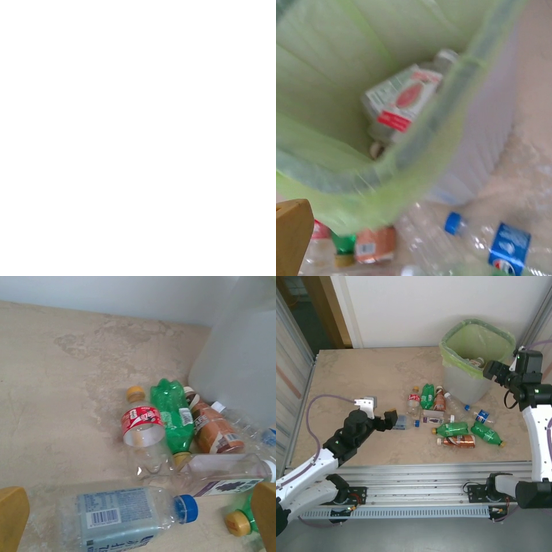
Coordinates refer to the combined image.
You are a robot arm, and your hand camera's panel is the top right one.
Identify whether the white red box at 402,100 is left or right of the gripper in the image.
left
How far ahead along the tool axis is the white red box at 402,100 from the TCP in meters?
0.229
